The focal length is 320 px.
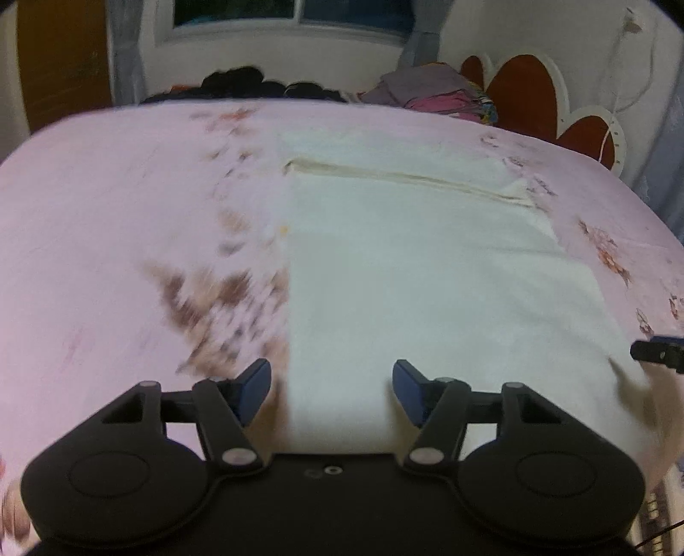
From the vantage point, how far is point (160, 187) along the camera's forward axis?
0.323 meters

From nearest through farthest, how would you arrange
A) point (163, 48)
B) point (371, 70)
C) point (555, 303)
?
point (555, 303)
point (163, 48)
point (371, 70)

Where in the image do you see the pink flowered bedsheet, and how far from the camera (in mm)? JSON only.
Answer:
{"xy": [107, 213], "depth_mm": 280}

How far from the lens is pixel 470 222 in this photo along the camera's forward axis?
345mm

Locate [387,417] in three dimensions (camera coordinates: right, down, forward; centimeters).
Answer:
(3.2, 7.7, 18.0)

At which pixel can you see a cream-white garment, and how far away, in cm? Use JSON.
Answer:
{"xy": [406, 278], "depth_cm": 26.4}

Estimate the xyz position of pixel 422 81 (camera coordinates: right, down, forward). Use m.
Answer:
(0.483, -1.154, 1.443)

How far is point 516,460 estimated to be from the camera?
0.053 m

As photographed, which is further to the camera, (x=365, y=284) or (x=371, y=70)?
(x=371, y=70)

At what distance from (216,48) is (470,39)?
1.684 metres

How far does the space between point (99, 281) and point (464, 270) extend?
1.082 ft

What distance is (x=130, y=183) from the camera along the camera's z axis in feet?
1.065

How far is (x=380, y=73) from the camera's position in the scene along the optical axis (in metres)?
1.750

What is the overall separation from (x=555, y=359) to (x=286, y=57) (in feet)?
6.901

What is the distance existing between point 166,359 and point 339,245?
6.82 inches

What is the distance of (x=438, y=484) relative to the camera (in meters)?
0.051

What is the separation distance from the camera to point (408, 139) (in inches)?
20.12

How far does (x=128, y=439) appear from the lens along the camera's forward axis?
0.187 feet

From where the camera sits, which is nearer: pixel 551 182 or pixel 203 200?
pixel 203 200
